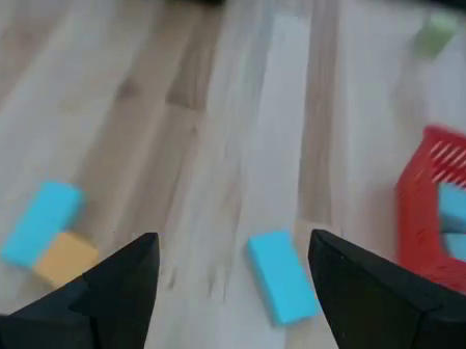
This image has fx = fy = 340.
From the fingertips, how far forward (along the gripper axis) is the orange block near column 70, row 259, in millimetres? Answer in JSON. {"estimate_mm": 74}
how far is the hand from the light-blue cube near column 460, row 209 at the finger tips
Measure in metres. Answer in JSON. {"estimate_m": 0.223}
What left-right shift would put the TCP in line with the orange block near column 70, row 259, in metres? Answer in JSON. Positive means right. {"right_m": -0.090}
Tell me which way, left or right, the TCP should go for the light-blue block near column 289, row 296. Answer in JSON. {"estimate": "right"}
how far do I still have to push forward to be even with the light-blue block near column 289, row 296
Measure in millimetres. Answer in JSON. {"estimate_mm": 85}
